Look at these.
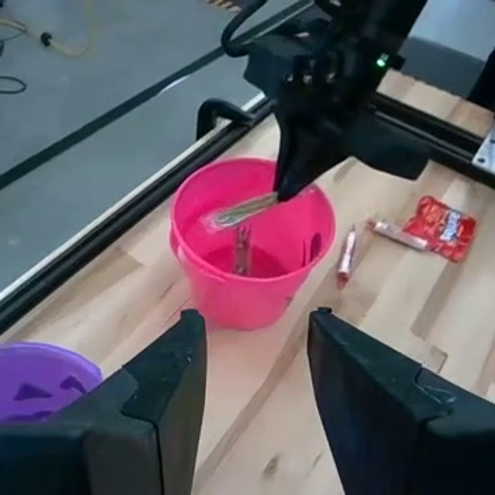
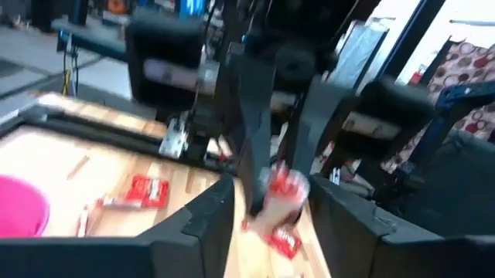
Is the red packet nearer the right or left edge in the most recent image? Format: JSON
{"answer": "left"}
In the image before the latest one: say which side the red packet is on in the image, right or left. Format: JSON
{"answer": "right"}
